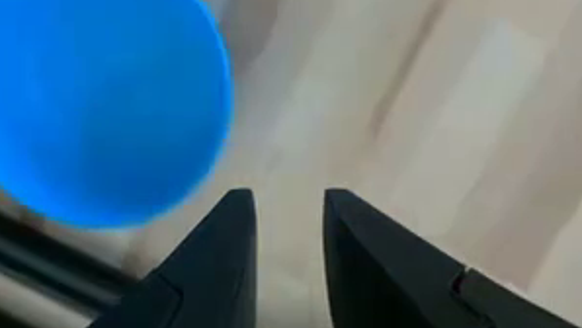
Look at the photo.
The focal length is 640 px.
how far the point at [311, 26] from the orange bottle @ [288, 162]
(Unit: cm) There isn't an orange bottle in this view.
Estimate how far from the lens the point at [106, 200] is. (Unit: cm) 26.8 cm
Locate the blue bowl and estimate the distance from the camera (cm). [92, 82], 27.5 cm
